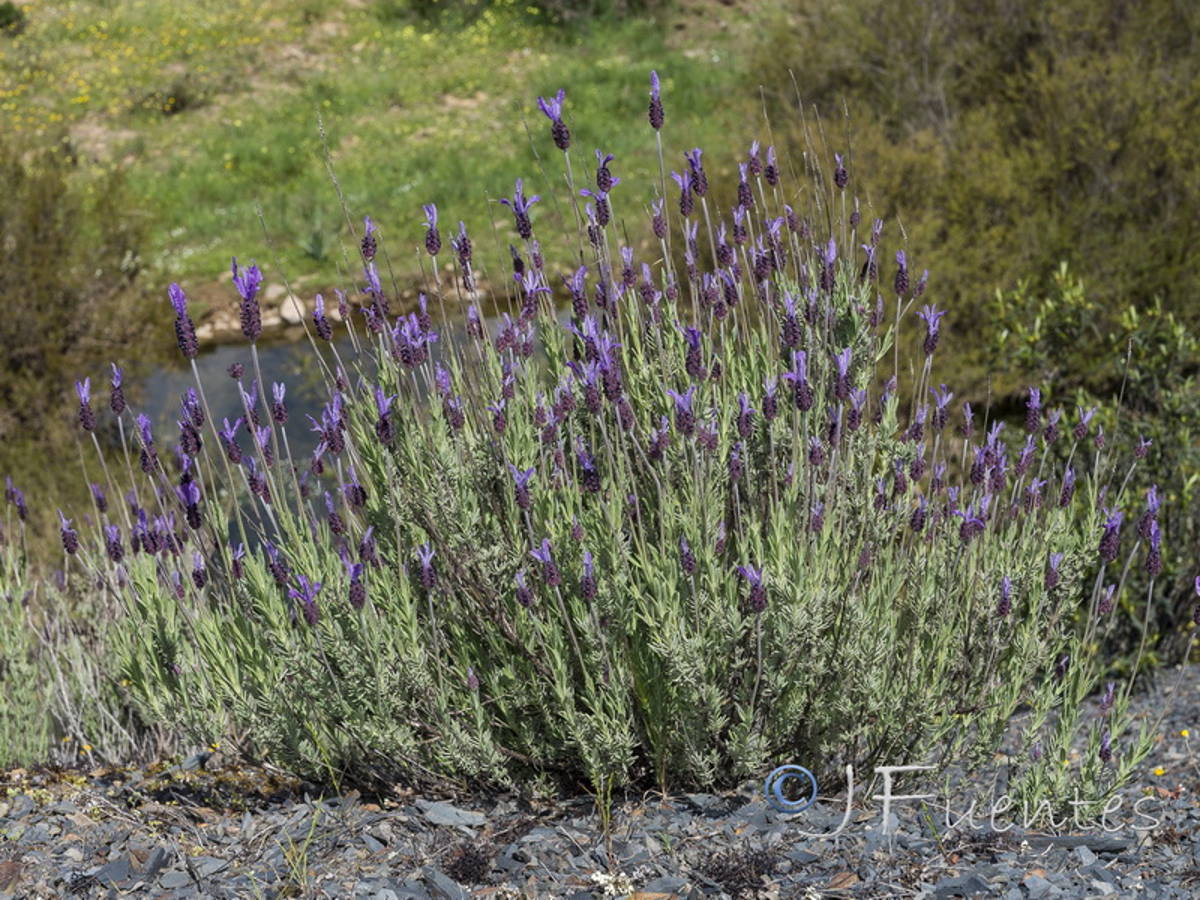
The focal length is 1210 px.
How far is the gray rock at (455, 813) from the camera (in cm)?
287.7
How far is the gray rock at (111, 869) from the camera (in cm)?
265.0
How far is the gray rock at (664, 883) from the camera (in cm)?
248.6
